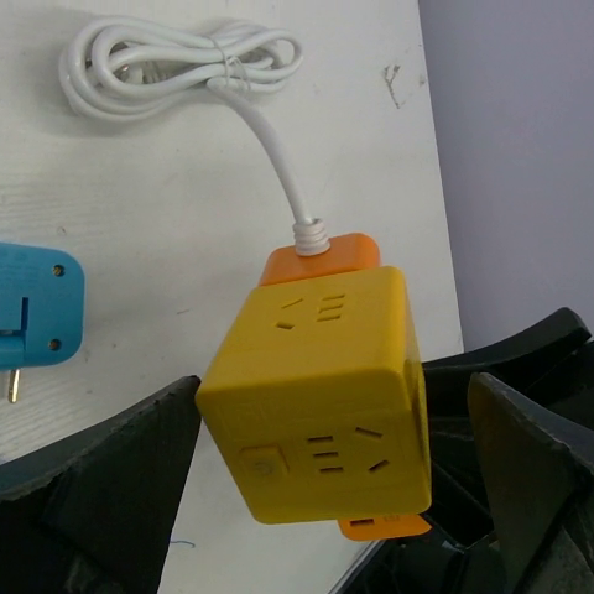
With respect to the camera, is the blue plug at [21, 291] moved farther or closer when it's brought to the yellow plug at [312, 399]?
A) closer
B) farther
A
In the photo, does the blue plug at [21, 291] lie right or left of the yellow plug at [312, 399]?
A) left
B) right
A
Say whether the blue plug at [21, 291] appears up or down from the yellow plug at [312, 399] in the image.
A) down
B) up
B
